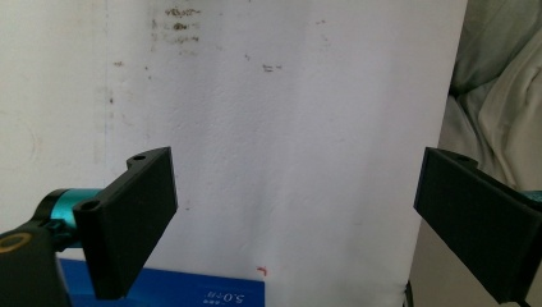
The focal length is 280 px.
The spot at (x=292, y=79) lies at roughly 23.9 cm from the camera.
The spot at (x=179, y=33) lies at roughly 23.1 cm from the camera.
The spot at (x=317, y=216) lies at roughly 25.6 cm from the camera.
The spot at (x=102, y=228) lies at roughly 6.3 cm from the camera.
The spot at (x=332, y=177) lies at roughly 25.2 cm from the camera.
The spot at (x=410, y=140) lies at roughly 24.8 cm from the camera.
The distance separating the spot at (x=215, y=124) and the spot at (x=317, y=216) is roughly 12.5 cm.
